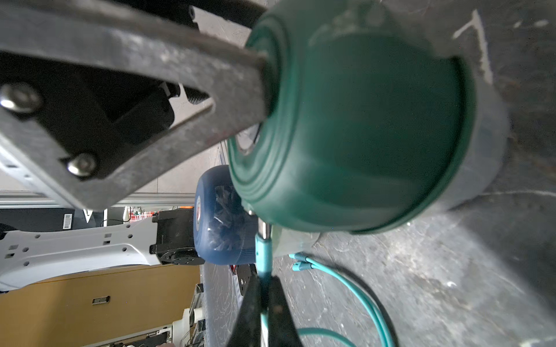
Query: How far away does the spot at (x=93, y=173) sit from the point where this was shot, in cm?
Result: 6.3 centimeters
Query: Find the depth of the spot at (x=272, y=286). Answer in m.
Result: 0.083 meters
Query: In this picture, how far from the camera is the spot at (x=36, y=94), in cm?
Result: 5.1 centimeters
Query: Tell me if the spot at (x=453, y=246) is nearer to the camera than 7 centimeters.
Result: no
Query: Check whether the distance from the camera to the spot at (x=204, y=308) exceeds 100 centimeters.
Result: no
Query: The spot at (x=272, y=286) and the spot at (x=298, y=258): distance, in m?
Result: 0.151 meters
